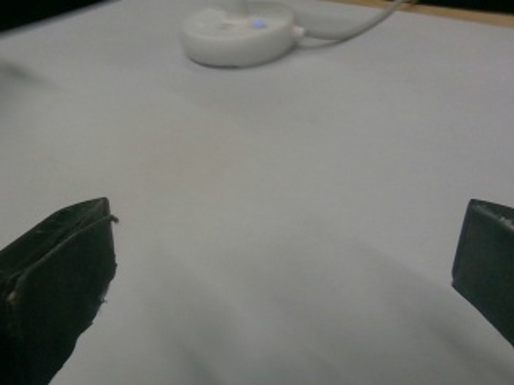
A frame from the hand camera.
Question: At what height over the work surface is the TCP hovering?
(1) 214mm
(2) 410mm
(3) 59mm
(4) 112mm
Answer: (3)

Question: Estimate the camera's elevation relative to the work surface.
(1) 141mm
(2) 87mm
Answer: (1)

